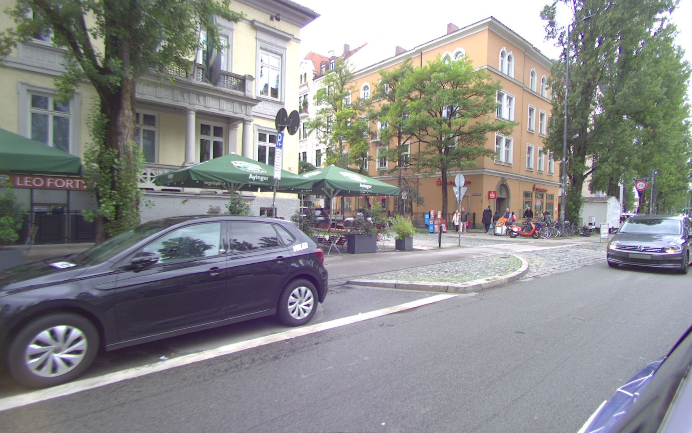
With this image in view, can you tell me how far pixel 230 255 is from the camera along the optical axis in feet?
13.7

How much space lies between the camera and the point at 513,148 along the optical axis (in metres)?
32.9

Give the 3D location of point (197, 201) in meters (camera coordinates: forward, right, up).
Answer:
(13.48, -5.41, 0.39)

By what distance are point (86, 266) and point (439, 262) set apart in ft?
28.3

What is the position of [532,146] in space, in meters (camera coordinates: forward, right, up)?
(36.32, 19.44, 6.41)

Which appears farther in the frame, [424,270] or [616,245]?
[616,245]

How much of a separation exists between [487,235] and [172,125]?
18476 mm

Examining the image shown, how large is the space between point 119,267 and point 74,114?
12074mm

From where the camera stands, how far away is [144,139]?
46.0 feet

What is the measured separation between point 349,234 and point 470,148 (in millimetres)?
17009

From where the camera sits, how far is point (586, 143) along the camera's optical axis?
26.4 meters

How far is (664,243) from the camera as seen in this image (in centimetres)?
982

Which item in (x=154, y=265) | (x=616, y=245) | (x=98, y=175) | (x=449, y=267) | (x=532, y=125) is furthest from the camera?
(x=532, y=125)

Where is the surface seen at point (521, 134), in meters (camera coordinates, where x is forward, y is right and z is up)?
(33.76, 16.96, 7.05)

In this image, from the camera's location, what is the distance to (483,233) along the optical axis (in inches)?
966

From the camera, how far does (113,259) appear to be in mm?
3460

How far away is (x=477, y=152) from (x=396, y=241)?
17378 millimetres

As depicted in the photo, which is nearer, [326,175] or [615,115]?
[326,175]

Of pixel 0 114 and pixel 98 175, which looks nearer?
pixel 98 175

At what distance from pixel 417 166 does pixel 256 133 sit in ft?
51.9

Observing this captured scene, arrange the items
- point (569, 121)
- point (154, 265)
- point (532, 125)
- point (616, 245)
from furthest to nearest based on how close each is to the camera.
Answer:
1. point (532, 125)
2. point (569, 121)
3. point (616, 245)
4. point (154, 265)

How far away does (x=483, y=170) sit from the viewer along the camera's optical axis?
1188 inches

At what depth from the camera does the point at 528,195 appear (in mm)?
35469
